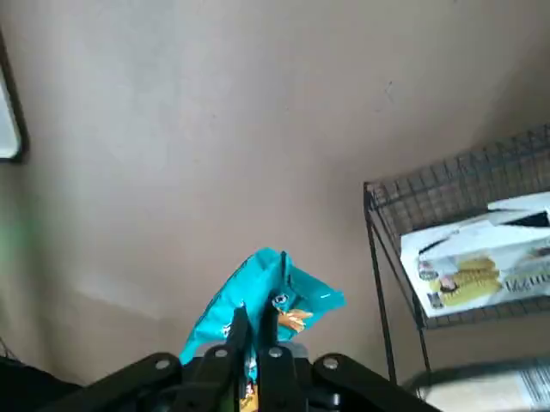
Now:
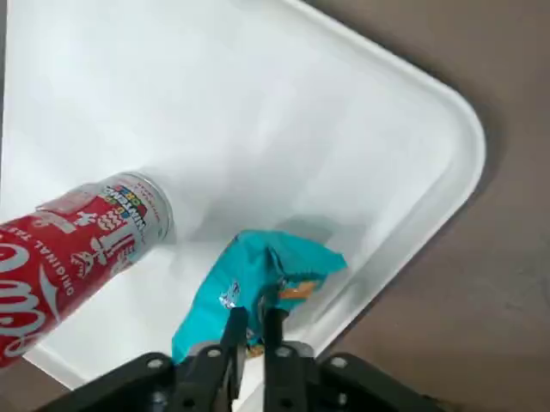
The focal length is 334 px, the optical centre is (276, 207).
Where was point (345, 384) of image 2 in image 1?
on the gripper
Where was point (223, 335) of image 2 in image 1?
on the gripper
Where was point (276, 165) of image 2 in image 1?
[251, 81]
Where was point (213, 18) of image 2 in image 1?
[204, 20]
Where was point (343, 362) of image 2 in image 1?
on the gripper
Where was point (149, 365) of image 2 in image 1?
on the gripper
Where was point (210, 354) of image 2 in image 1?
on the gripper
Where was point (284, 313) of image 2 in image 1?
on the gripper
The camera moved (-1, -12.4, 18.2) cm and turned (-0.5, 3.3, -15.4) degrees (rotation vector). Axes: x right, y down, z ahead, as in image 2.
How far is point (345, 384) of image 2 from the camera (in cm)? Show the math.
In image 1: it moves with the camera, so can't triangulate
Depth ~ 9.4 cm
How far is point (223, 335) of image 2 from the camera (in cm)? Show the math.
In image 1: it moves with the camera, so can't triangulate
Depth ~ 12.3 cm
